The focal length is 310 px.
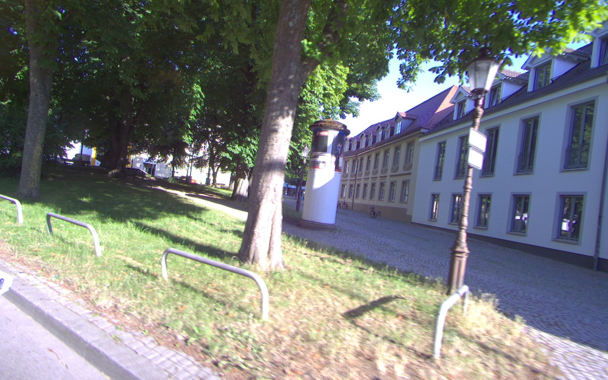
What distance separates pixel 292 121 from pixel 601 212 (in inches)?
517

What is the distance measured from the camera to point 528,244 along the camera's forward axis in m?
14.6

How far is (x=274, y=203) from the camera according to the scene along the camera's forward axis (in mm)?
4686

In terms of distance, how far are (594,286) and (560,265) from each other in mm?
3568

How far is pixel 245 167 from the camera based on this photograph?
17.7 m

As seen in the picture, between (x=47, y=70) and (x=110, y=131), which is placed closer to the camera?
(x=47, y=70)

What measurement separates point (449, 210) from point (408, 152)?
8807 millimetres

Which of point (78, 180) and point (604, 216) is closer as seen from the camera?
point (604, 216)

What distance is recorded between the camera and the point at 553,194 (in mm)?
13650

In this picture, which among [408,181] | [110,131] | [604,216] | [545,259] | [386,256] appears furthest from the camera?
[408,181]

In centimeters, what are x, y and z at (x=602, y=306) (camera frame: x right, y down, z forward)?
(608, 213, 640)

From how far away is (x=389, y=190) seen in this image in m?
31.0

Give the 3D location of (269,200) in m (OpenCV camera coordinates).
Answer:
(-0.54, 0.03, 4.64)

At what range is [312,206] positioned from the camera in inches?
482

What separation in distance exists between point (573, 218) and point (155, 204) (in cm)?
1647

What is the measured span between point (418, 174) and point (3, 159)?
2552 cm

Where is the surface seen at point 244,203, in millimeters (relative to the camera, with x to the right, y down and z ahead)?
(-3400, 273, 17561)

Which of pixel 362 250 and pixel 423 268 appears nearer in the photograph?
pixel 423 268

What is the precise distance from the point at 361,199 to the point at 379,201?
5.70 meters

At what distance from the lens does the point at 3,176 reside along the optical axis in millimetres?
13643

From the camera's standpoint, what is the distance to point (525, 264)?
11.0 metres

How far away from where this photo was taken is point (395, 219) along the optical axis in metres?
28.7

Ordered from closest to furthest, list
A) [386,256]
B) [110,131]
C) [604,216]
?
1. [386,256]
2. [604,216]
3. [110,131]
